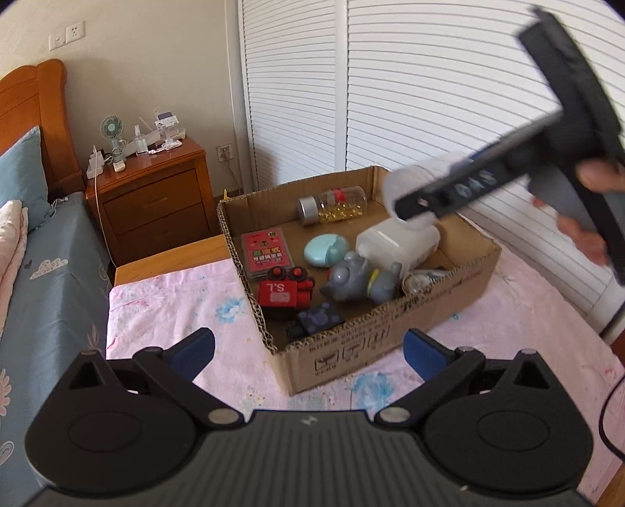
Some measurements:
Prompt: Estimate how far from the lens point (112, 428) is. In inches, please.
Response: 1.8in

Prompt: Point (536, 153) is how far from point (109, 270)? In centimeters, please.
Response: 116.1cm

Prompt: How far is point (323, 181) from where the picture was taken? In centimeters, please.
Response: 41.5cm

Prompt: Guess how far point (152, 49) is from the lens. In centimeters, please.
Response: 90.2cm

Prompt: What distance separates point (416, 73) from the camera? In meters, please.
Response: 0.500m

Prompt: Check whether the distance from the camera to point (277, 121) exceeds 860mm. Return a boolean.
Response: true

